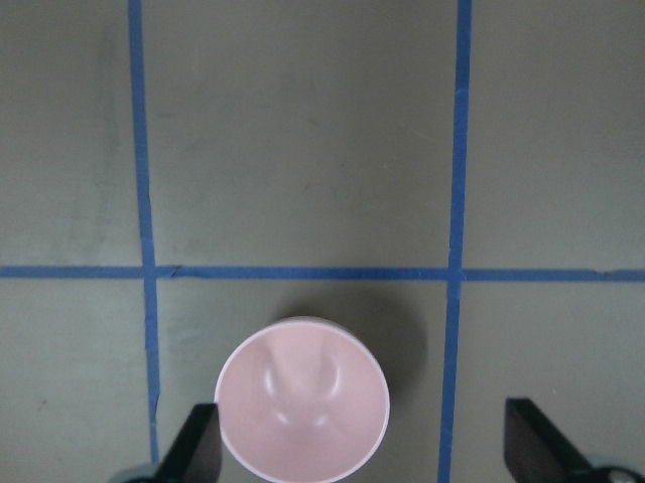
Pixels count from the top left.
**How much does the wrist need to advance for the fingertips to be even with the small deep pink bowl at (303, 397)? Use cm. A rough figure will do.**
Looks like 20 cm.

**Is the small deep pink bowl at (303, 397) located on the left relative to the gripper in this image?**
Yep.

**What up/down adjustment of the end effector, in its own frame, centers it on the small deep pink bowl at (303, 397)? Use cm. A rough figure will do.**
It's 9 cm down in the gripper's frame.

